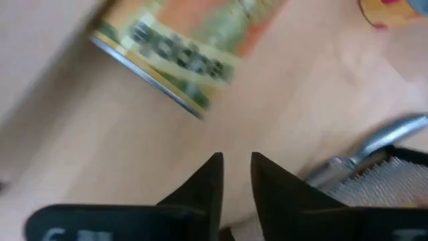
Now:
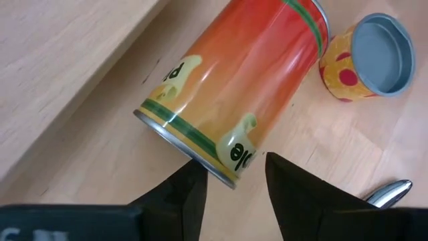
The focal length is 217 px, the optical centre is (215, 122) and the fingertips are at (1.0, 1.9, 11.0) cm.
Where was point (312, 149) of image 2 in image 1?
[339, 74]
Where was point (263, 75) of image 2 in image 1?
out of view
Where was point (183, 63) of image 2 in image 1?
out of view
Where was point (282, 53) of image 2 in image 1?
out of view
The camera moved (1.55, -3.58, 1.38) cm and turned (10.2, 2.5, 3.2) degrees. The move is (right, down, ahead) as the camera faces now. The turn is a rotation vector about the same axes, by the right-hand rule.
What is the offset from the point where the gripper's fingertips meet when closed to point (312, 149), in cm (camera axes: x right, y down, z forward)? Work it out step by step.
Match in image 1: (339, 74)
Lens distortion: small
Without the rotation = (339, 74) rotated by (-10.2, -2.5, -3.2) degrees = (322, 108)
Parallax in y = 108 - 149 = -41 px
Pixels from centre = 108 - 122 = -14 px
Depth = (focal length * move down - pixels from centre * move ahead) / parallax = (217 * (-3.58) - (-14) * 1.38) / (-41) = (-776.86 - (-19.32)) / (-41) = -757.54 / (-41) = 18.5 cm
Right of the camera = (x - centre x) * depth / focal length = (312 - 215) * 18.5 / 217 = 8.3 cm
Down from the camera = (y - centre y) * depth / focal length = (149 - 122) * 18.5 / 217 = 2.3 cm
From the fingertips = (right, down, depth) - fingertips = (8.3, 2.3, 18.5) - (1.0, 1.9, 11.0) = (7.3, 0.4, 7.5) cm
Between the fingers? no
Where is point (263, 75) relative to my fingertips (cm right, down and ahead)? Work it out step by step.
Match in image 1: out of view, so can't triangulate
Depth ≈ 9.4 cm
Right of the camera = (x - centre x) * depth / focal length = (263 - 215) * 9.4 / 217 = 2.1 cm
Down from the camera = (y - centre y) * depth / focal length = (75 - 122) * 9.4 / 217 = -2.0 cm
From the fingertips = (right, down, depth) - fingertips = (2.1, -2.0, 9.4) - (1.0, 1.9, 11.0) = (1.1, -3.9, -1.6) cm
Between the fingers? no
